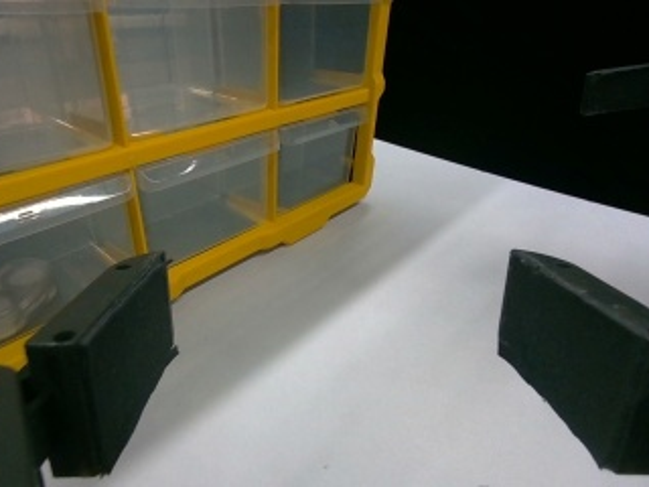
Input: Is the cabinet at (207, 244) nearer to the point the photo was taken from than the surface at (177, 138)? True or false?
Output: false
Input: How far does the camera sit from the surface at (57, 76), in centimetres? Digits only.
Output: 20.6
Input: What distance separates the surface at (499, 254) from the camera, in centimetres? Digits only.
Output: 40.1
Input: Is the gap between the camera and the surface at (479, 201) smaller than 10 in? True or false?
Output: false
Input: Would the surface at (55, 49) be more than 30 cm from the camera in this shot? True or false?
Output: false
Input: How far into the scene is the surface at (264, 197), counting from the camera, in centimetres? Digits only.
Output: 35.9
